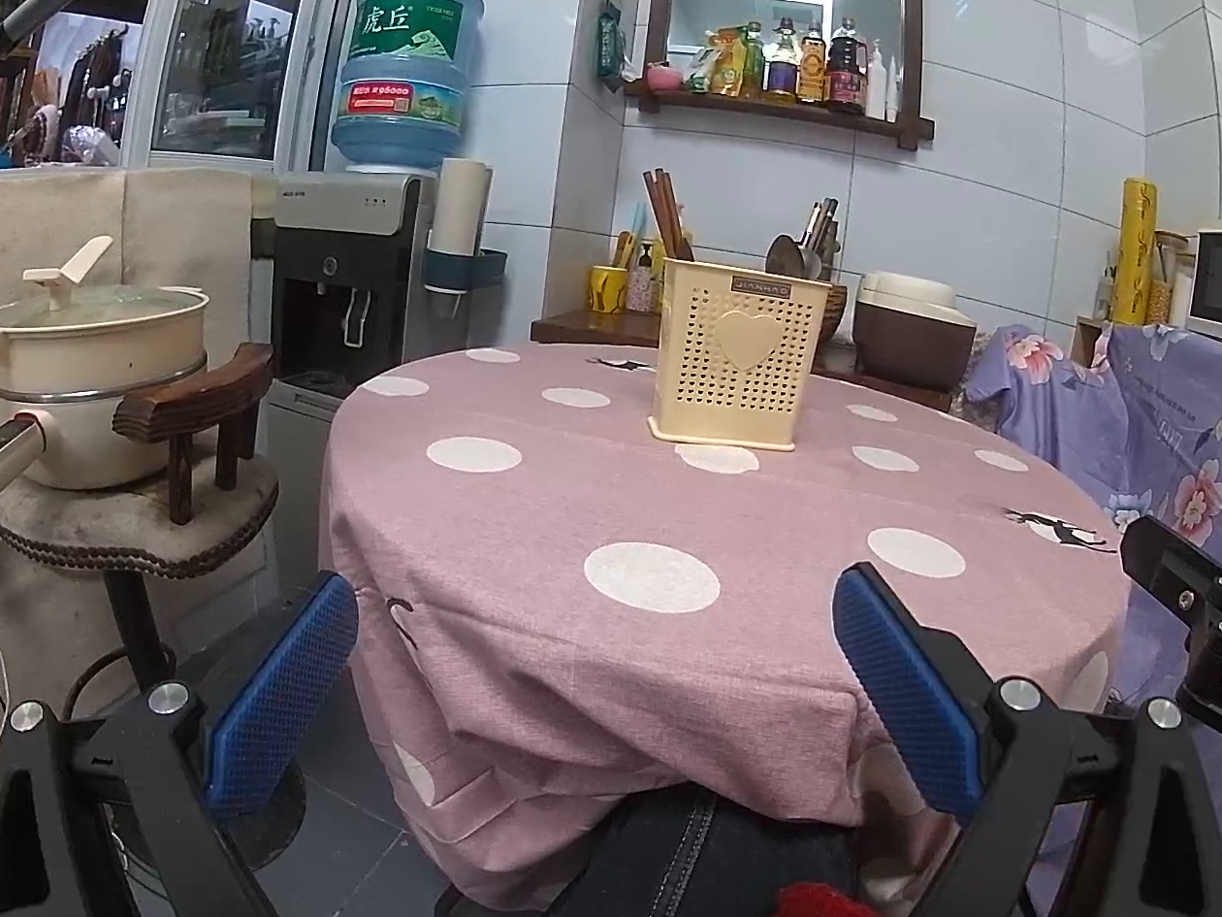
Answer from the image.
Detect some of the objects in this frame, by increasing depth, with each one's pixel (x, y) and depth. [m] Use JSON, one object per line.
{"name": "cream plastic basket", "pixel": [737, 346], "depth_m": 0.492}
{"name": "wooden chopsticks", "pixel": [658, 182], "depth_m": 0.525}
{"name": "paper towel roll", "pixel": [464, 185], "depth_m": 0.942}
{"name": "black water dispenser", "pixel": [354, 299], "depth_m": 1.002}
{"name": "yellow cup", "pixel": [607, 284], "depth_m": 1.353}

